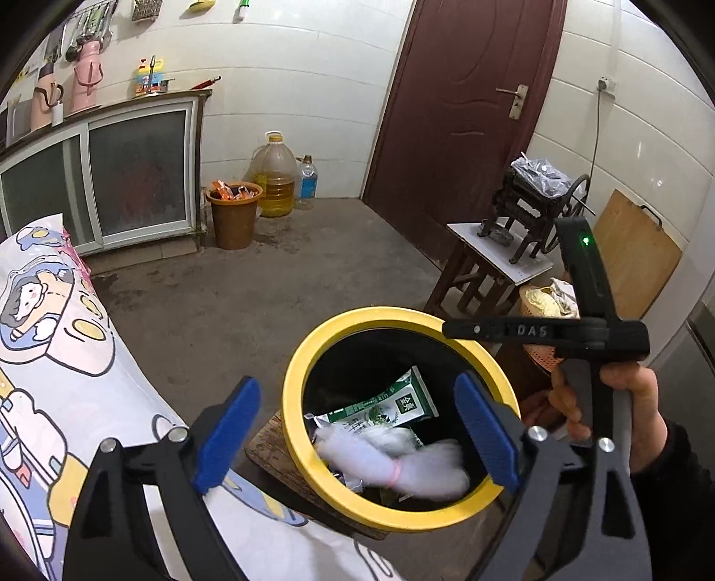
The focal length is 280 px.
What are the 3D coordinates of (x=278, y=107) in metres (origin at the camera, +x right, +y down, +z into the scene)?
(-0.460, -1.154, 1.255)

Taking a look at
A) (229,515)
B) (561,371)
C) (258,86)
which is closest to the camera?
(229,515)

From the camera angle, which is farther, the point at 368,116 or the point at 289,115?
the point at 368,116

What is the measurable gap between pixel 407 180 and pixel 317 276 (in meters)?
0.867

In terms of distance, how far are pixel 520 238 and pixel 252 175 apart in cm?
143.4

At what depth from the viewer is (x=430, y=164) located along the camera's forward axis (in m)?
1.352

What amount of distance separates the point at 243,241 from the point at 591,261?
1302 millimetres

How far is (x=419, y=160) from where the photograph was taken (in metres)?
1.414

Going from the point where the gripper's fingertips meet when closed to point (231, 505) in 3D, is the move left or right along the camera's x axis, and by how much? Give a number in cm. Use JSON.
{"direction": "left", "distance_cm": 8.1}

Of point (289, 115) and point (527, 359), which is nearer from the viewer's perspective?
point (527, 359)

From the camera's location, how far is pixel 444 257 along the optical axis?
1.426m

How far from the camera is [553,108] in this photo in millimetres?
678

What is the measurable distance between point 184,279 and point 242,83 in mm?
1117

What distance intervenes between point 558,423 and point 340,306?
2.873 feet

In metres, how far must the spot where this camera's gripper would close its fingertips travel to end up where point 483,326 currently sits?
0.119

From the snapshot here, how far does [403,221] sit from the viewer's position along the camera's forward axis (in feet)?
5.421

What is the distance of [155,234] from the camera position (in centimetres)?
91.8

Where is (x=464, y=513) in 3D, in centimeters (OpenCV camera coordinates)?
(9.4, 18.3, 17.5)

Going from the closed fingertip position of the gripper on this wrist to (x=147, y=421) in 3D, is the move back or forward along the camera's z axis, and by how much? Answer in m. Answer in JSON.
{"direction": "forward", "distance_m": 0.021}

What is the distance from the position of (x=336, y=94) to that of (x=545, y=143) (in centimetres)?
125.2

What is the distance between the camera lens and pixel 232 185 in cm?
114.7

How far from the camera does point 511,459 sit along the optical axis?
0.201 ft

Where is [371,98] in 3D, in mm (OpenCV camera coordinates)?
(95, -1383, 1458)

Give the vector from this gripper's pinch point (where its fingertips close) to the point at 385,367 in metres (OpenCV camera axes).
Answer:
(0.042, 0.056, 0.263)

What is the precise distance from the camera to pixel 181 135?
734 millimetres

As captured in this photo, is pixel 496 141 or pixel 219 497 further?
pixel 496 141

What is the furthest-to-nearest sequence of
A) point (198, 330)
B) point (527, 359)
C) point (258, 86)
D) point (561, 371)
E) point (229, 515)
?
point (258, 86), point (198, 330), point (527, 359), point (561, 371), point (229, 515)
